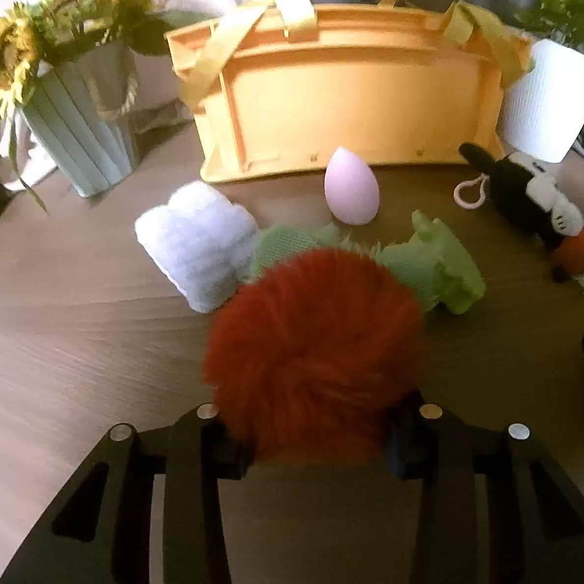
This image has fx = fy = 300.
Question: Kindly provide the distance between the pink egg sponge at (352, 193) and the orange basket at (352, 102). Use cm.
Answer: Just about 7.8 cm.

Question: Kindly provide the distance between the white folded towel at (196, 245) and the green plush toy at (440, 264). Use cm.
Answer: Just about 11.9 cm.

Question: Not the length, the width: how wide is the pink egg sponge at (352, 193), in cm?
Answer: 3.7 cm or so.

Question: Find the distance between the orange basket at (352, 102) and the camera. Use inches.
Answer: The camera is 7.9 in from the orange basket at (352, 102).

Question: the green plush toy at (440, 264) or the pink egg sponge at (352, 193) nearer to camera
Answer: Pretty sure it's the green plush toy.

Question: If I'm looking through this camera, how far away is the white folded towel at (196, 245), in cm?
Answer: I'd say 14.3 cm.

